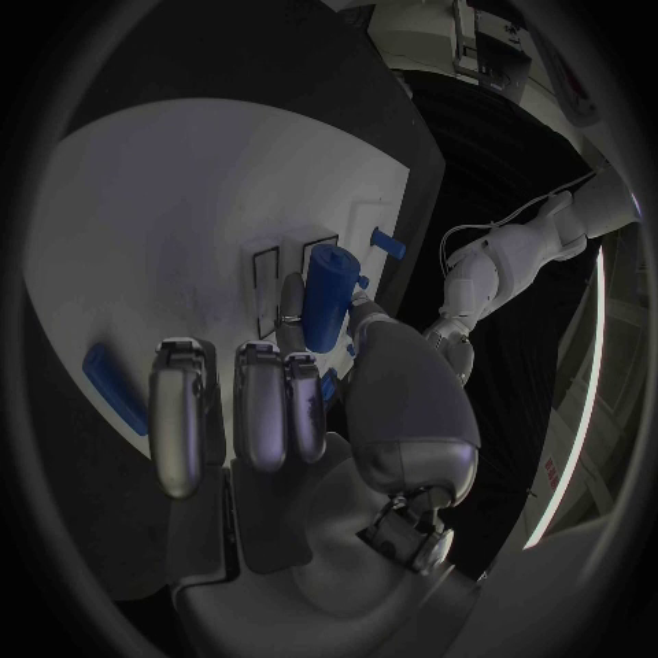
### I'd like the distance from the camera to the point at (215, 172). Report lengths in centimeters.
6.8 cm

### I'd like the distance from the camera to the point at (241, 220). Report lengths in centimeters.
9.1 cm

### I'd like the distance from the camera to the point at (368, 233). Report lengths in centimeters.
20.5 cm

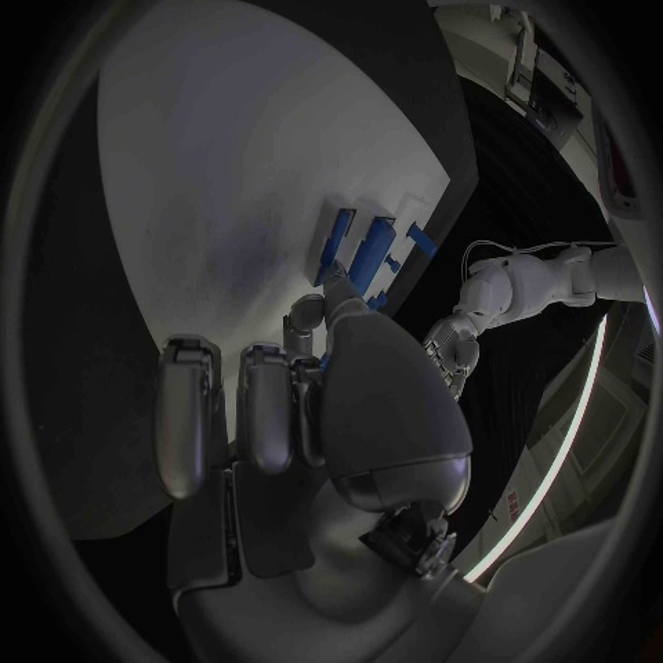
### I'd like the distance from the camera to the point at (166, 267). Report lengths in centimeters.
6.3 cm

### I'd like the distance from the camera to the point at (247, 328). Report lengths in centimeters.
13.3 cm

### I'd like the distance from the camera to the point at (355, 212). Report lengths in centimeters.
13.5 cm

